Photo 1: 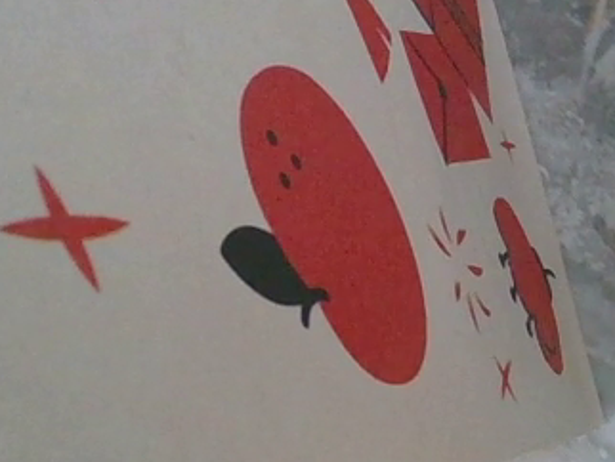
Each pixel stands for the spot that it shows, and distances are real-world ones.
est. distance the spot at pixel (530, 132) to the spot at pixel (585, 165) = 16 mm
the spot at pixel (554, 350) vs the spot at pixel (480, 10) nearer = the spot at pixel (554, 350)
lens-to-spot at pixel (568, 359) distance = 161 mm
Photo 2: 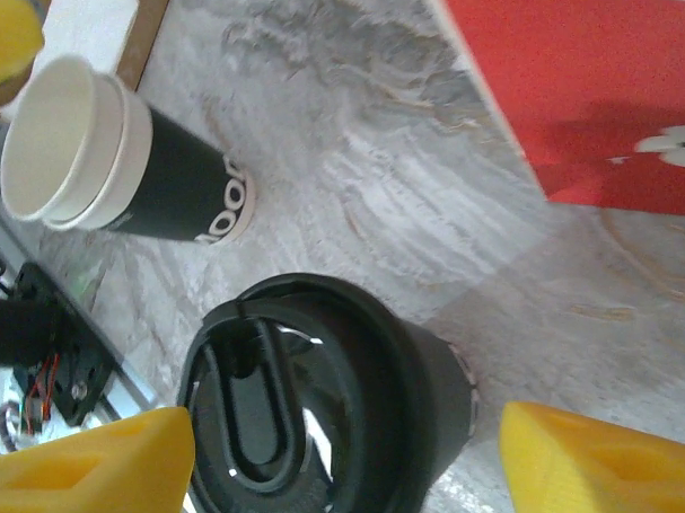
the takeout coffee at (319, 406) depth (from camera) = 113 mm
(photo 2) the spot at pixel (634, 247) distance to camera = 187 mm
